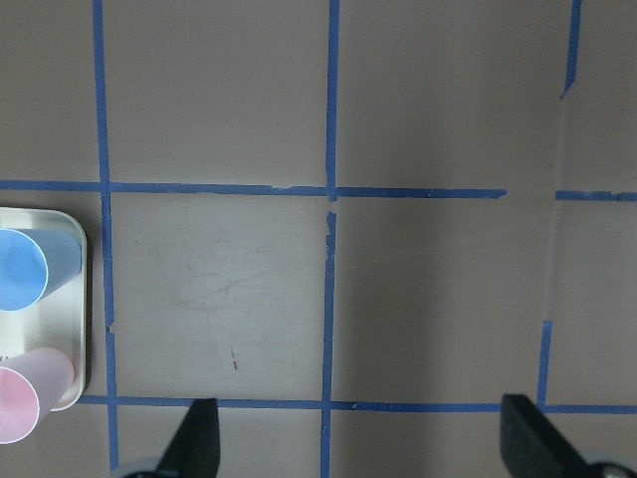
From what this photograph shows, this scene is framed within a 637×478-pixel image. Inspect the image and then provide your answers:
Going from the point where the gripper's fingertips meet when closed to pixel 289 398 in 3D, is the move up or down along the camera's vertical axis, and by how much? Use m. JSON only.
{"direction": "down", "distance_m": 0.120}

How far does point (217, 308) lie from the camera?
1.657ft

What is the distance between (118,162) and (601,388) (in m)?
0.583

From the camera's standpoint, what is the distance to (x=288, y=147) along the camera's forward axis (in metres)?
0.482

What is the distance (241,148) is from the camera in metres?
0.483

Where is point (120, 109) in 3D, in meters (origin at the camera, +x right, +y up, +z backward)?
(-0.207, 0.136, -0.478)

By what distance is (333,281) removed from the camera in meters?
0.500

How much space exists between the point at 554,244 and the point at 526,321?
8.9 centimetres

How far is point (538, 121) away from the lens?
477 mm

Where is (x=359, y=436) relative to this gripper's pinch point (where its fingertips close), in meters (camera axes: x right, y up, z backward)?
(0.031, -0.165, -0.363)

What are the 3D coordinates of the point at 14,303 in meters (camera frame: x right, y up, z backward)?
(-0.286, -0.058, -0.429)

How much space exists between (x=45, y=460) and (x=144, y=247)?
279 mm

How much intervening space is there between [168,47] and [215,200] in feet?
0.530

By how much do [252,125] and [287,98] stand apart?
0.046m

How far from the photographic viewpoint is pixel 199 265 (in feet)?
1.637

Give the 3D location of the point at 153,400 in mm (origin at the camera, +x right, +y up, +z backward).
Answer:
(-188, -180, -519)

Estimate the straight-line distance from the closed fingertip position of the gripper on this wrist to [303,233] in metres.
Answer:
0.341

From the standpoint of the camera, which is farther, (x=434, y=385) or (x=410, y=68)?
(x=434, y=385)

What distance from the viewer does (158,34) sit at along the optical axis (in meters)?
0.468

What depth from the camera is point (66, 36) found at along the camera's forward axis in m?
0.468

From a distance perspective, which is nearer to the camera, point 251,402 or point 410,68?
point 410,68

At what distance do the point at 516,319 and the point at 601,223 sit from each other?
0.136 metres

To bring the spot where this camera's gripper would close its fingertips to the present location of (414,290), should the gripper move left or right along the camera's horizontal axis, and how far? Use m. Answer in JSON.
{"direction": "right", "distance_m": 0.089}

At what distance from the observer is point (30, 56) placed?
0.471 m
